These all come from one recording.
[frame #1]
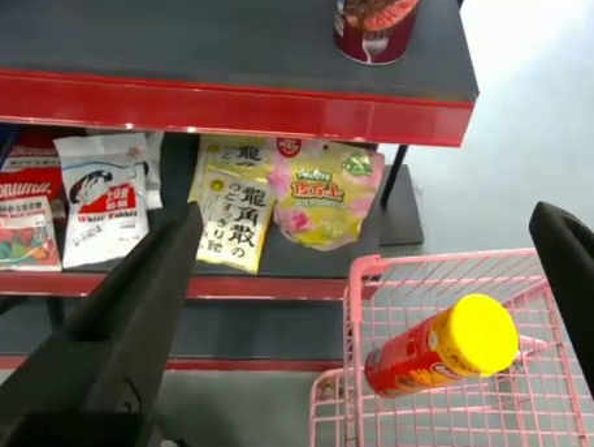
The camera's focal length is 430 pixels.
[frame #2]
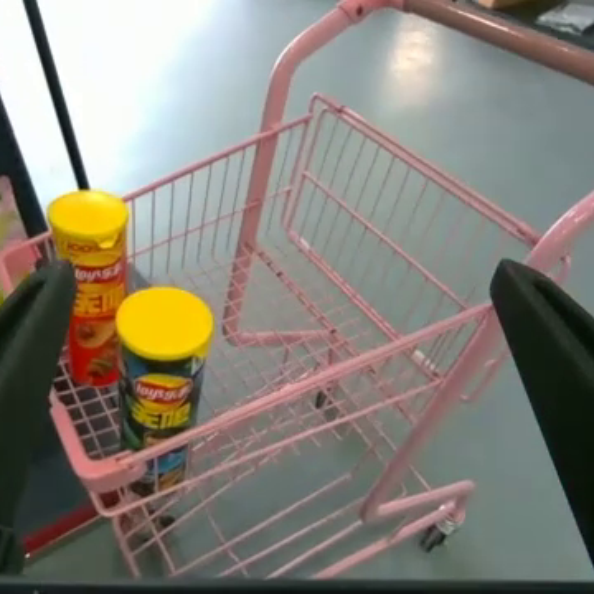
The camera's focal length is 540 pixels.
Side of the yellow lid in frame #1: right.
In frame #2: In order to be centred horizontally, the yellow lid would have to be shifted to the right.
